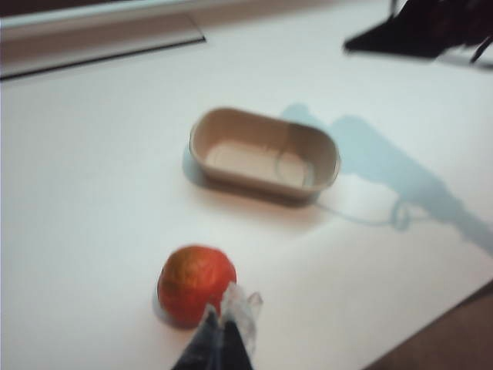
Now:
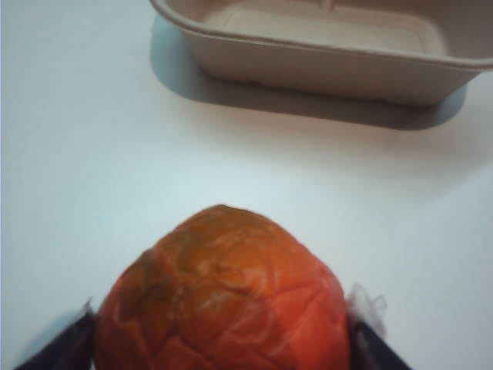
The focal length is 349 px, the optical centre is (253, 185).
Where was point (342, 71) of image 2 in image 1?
[263, 185]
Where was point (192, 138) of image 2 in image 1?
[199, 205]
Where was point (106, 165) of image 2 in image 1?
[162, 213]
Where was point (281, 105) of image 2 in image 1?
[239, 194]
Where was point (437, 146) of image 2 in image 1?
[301, 217]
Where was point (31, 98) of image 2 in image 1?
[129, 181]
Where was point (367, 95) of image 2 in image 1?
[275, 193]
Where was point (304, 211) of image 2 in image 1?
[243, 239]
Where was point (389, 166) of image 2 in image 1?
[280, 224]
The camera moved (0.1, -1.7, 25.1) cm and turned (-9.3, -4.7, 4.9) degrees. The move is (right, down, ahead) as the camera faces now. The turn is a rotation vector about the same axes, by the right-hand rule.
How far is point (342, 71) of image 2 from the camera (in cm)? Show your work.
In image 1: (263, 185)
Lens distortion: small
Corrected for the turn = (263, 185) rotated by (9.3, 4.7, -4.9) degrees = (290, 126)
Disparity in y = 126 − 71 = 55 px
Pixels from centre = 126 − 185 = -59 px
Depth = (focal length × move down − pixels from centre × move ahead) ÷ disparity = (349 × (-1.7) − (-59) × 25.1) ÷ 55 = (-593.3 − (-1480.9)) ÷ 55 = 887.6 ÷ 55 = 16.1 cm
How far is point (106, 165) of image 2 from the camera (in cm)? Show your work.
In image 1: (162, 213)
Lens distortion: small
Corrected for the turn = (162, 213) rotated by (9.3, 4.7, -4.9) degrees = (192, 163)
Disparity in x = 192 − 106 = 86 px
Pixels from centre = 192 − 253 = -61 px
Depth = (focal length × move right − pixels from centre × move ahead) ÷ disparity = (349 × 0.1 − (-61) × 25.1) ÷ 86 = (34.9 − (-1531.1)) ÷ 86 = 1566 ÷ 86 = 18.2 cm
